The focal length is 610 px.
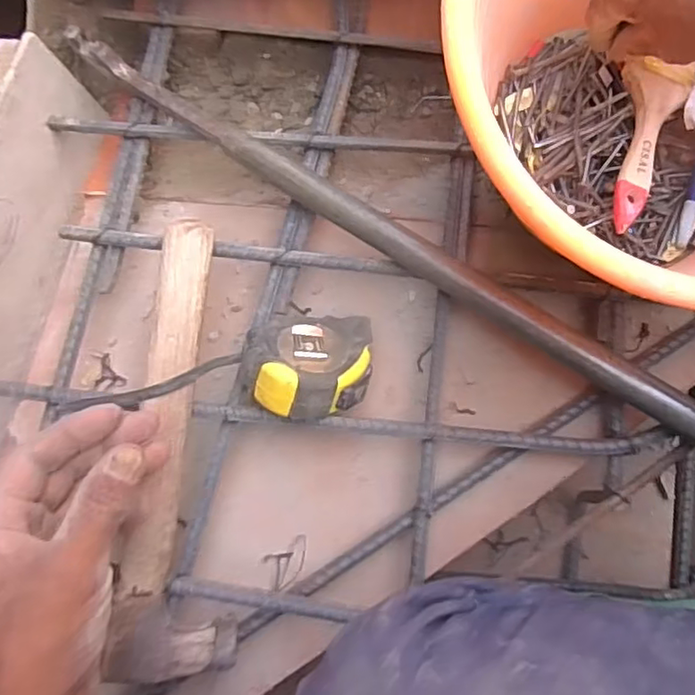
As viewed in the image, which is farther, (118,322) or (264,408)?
(118,322)

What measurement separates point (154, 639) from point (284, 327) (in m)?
0.21

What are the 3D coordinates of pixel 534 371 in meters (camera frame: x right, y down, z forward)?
(0.150, 0.017, 0.475)

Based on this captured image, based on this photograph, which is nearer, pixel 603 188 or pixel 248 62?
pixel 603 188

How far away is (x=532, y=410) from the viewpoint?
18.60 inches

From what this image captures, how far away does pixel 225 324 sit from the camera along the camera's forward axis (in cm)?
53.9

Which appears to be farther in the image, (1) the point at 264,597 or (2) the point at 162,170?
(2) the point at 162,170

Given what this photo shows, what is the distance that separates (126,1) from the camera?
0.55 metres

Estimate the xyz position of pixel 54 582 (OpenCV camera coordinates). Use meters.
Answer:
(-0.128, 0.102, 0.314)

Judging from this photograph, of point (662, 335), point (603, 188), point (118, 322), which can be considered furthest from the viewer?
point (118, 322)

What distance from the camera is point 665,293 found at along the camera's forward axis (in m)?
0.26

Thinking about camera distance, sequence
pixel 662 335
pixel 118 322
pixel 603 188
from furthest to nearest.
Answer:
pixel 118 322 → pixel 662 335 → pixel 603 188

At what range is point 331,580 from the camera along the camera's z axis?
1.510 ft

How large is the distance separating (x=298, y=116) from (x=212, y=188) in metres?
0.10

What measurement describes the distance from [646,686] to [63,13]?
60.2cm

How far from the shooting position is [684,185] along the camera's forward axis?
0.43m

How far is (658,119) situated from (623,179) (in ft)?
0.18

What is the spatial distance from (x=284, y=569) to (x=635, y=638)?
0.869 feet

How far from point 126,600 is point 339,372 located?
19.2 cm

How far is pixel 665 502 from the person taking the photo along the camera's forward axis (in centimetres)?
62.1

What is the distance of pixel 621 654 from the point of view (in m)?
0.28

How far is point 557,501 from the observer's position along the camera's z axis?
0.64 m

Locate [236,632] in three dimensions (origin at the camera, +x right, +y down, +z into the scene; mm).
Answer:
(-67, 179, 436)
